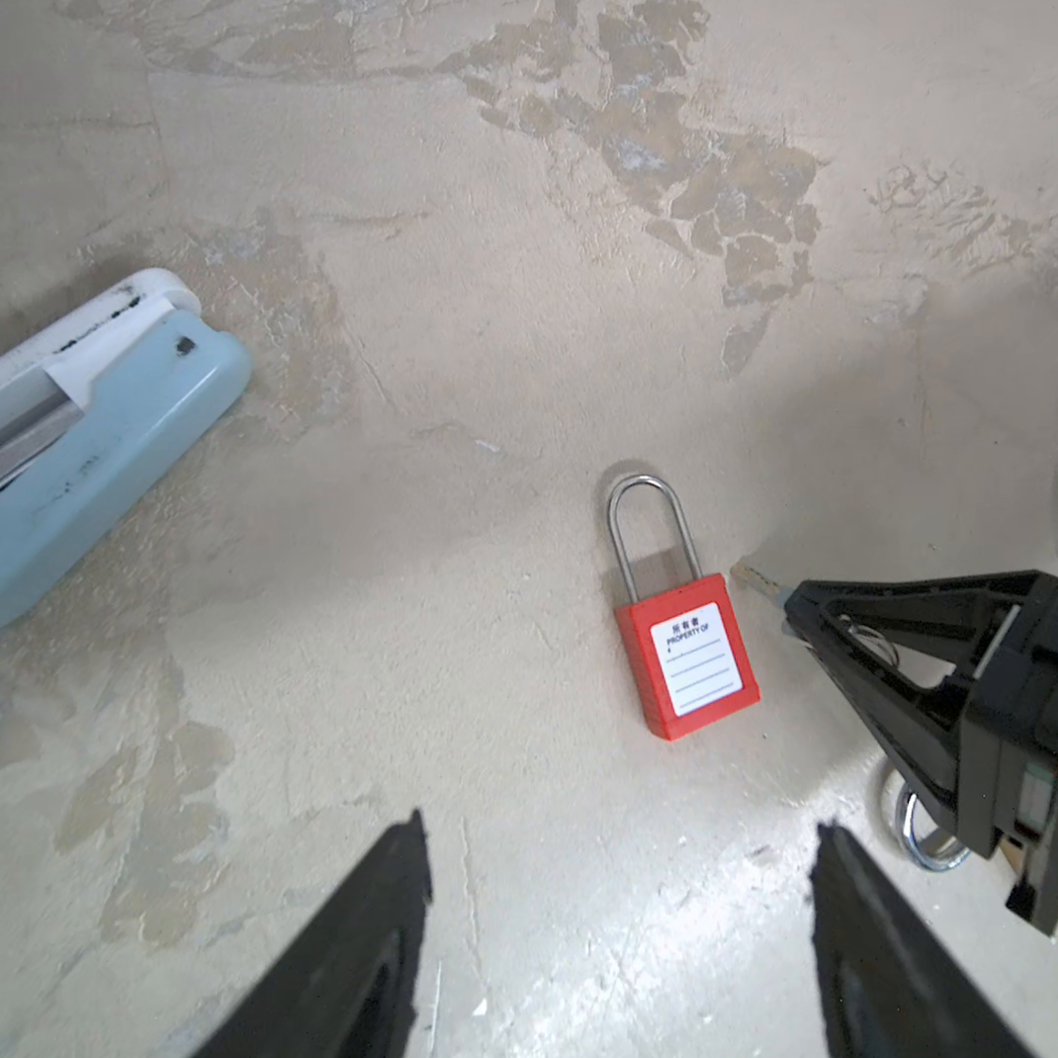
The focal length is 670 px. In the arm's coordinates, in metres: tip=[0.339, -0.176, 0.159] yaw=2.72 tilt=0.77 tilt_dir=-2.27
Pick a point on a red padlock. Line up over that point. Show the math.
Red padlock: pixel (689, 667)
Going straight down, the gripper lands at: (504, 758)
Error right in the image: about 0.061 m
Error up in the image: about 0.028 m
Image right, in the arm's axes = (cos(yaw), sin(yaw)) = (cos(2.72), sin(2.72)) = (-0.912, 0.409)
Image up, in the arm's axes = (-sin(yaw), cos(yaw)) = (-0.409, -0.912)
Move = error right * image right + error up * image up = 0.061 * (-0.912, 0.409) + 0.028 * (-0.409, -0.912) = (-0.067, -0.001) m
New position = tip + move = (0.339, -0.176) + (-0.067, -0.001) = (0.272, -0.177) m
Length of the move = sqrt((-0.067)^2 + (-0.001)^2) = 0.067 m
Lined up before moving (within 0.02 m)? 0.067 >= 0.02, so no
